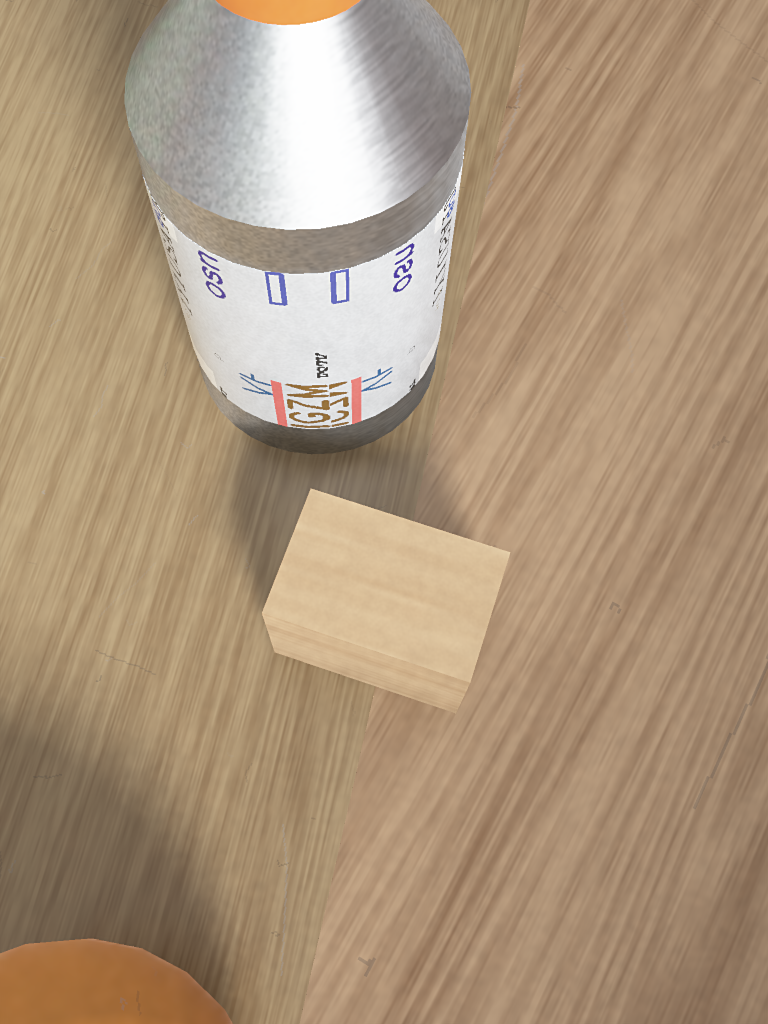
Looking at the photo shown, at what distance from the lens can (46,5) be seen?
12.60 inches

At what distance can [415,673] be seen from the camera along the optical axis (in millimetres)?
220

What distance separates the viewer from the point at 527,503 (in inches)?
10.38

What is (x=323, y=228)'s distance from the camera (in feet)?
0.591

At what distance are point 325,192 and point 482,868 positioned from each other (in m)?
0.148

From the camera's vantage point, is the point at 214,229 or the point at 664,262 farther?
the point at 664,262

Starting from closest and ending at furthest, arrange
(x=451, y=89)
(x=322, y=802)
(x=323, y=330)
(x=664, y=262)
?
(x=451, y=89), (x=323, y=330), (x=322, y=802), (x=664, y=262)

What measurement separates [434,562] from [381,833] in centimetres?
6.4

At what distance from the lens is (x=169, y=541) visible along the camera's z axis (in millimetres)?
258

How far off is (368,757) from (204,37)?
0.154 m

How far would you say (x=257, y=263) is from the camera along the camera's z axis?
19.0cm

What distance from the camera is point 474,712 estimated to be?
24.4 centimetres

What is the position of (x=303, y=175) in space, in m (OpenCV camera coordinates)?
(-0.014, -0.057, 0.175)

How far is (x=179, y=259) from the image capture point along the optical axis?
0.680 ft

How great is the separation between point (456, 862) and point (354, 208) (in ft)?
0.467

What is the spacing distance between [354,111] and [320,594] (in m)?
0.096

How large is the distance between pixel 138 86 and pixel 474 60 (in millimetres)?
161

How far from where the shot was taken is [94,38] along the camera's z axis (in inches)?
12.43

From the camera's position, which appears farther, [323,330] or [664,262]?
[664,262]

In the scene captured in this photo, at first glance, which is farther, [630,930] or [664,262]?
[664,262]

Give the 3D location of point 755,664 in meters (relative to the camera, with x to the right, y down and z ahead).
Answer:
(0.089, 0.037, 0.250)

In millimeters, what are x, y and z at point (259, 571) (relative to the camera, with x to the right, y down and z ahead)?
(-31, 15, 255)

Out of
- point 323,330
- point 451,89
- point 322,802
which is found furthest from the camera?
point 322,802
